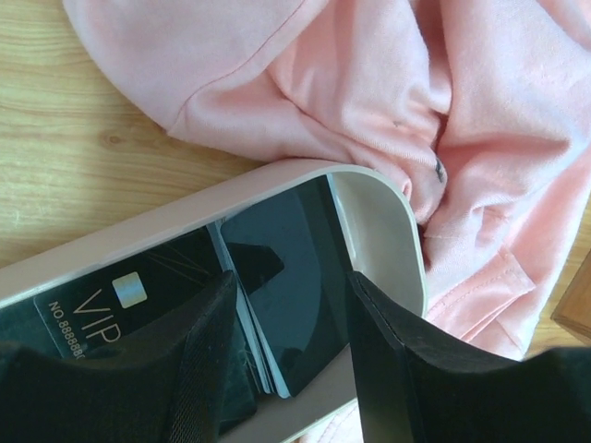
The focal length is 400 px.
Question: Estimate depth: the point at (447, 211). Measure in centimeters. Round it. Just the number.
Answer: 16

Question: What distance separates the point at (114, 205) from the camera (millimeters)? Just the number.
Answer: 151

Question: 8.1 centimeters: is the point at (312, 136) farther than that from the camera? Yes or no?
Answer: Yes

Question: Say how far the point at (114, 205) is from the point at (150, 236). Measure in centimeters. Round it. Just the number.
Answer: 4

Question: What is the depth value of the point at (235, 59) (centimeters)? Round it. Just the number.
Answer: 13

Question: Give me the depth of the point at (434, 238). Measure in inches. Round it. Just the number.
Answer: 7

